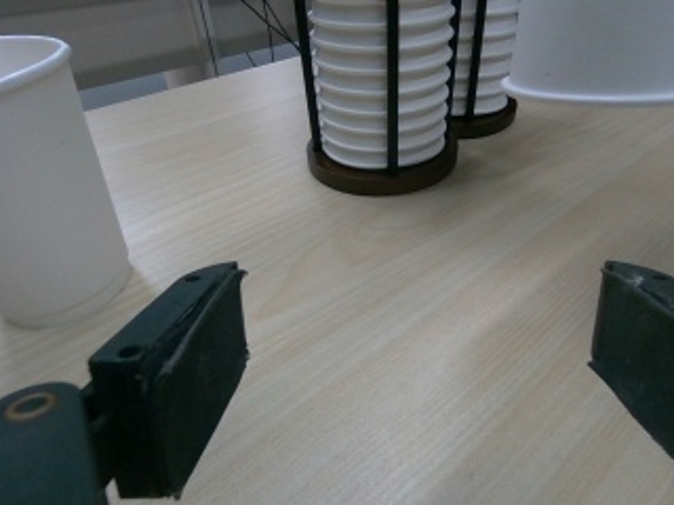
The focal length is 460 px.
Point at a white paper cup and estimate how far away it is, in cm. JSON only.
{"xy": [30, 247], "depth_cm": 18.2}
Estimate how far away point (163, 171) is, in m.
0.328
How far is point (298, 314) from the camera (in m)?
0.212
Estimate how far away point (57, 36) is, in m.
1.346
